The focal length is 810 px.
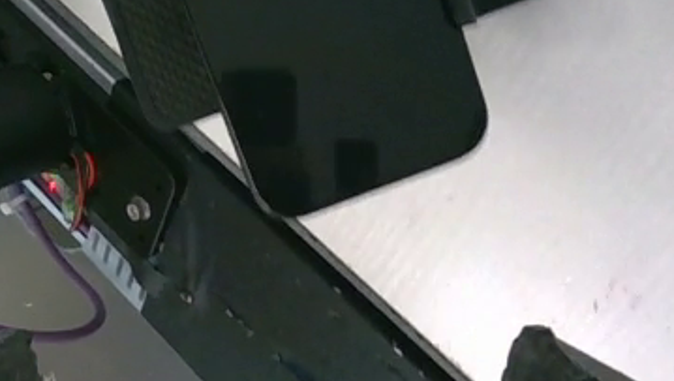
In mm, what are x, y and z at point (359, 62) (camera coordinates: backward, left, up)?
(-228, -6, 35)

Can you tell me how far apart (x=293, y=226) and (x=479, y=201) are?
0.100 metres

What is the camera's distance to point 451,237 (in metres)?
0.331

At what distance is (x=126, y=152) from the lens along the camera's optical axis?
0.429 meters

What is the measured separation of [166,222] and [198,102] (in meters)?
0.212

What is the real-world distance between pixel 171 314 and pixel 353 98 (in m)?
0.275

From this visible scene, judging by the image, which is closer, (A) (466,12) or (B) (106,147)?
(A) (466,12)

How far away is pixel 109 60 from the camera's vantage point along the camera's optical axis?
42.1cm

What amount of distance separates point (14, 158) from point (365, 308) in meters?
0.202

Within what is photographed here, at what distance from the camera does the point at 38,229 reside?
523 mm

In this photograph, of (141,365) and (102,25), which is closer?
(102,25)

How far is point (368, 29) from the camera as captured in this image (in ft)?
0.746

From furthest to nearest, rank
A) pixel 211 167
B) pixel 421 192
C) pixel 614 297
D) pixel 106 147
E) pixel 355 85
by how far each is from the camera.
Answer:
pixel 106 147, pixel 211 167, pixel 421 192, pixel 614 297, pixel 355 85

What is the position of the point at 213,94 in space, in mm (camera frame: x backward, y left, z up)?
(-231, 36, 27)

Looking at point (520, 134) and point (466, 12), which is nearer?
point (466, 12)

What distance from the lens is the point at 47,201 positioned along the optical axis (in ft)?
1.641

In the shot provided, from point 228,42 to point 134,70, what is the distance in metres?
0.030

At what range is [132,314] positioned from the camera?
19.38 inches

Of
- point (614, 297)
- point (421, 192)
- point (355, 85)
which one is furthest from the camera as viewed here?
point (421, 192)

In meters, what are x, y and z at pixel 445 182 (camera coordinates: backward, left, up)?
(-0.324, -0.042, 0.003)

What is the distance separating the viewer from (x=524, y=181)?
0.998ft

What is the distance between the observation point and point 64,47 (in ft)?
1.434
